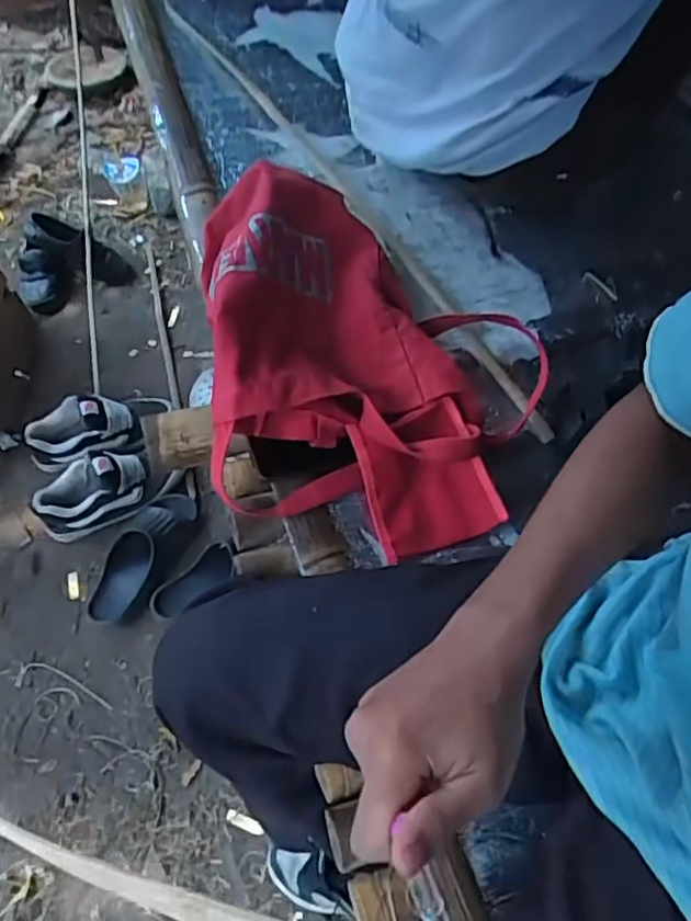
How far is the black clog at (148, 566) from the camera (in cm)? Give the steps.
Edge pixels: (187, 494), (97, 622)
True size ≈ 27.2 cm
Size in pixels = √((187 - 97)² + (622 - 494)²) = 156 px
Focal length ≈ 670 px
Distance from the camera = focal length · true size / size in pixels = 670 · 27.2 / 156 = 116.8 cm
